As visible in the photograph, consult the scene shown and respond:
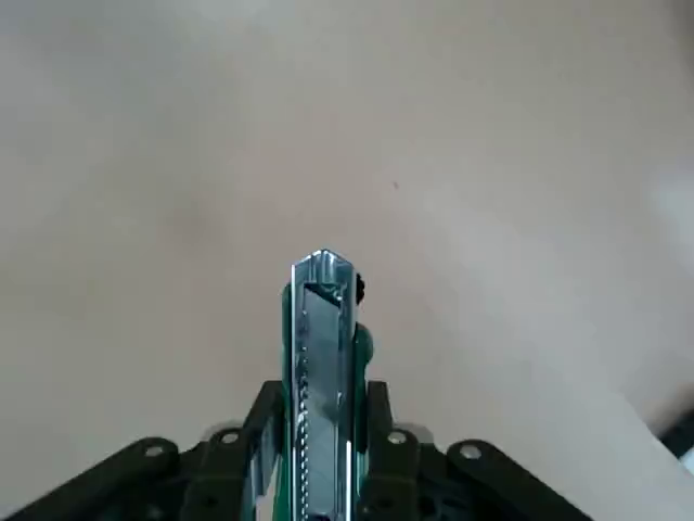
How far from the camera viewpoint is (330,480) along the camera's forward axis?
0.469 feet

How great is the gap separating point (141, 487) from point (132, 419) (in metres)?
0.448

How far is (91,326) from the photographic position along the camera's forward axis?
434mm

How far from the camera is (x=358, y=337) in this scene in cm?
14.5

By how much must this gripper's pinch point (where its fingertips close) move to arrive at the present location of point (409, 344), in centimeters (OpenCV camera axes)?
(7.4, 3.4, 30.2)

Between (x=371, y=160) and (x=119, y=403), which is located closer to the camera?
(x=371, y=160)

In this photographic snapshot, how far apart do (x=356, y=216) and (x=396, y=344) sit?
0.149 metres

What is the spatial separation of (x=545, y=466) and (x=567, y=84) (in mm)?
447

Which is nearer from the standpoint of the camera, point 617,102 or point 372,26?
point 372,26

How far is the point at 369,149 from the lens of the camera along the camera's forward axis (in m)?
0.386

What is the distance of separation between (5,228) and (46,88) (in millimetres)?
140

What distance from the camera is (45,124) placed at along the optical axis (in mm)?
366

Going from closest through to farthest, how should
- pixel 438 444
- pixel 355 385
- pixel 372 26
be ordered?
1. pixel 355 385
2. pixel 372 26
3. pixel 438 444

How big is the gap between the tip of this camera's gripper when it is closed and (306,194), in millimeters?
271

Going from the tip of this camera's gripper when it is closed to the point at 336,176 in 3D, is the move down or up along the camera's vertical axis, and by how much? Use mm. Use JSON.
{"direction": "up", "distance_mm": 135}

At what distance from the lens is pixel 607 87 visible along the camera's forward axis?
37.6 centimetres

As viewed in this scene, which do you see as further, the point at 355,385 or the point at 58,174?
the point at 58,174

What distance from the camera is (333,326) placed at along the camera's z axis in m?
0.143

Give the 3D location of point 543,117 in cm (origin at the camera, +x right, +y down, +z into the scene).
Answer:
(17.9, -13.6, 38.3)

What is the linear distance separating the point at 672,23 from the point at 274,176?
37.1 centimetres

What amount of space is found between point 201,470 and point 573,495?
616 mm

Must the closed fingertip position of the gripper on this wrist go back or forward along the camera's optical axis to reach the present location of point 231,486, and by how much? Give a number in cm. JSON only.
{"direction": "back", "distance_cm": 7.1}

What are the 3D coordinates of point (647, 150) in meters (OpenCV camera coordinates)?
(0.285, -0.111, 0.397)

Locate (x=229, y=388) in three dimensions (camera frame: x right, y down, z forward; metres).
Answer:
(-0.133, 0.135, 0.468)

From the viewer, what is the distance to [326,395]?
0.142 m

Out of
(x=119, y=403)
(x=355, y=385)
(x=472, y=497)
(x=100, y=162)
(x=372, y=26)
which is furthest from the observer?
(x=119, y=403)

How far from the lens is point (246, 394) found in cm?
47.1
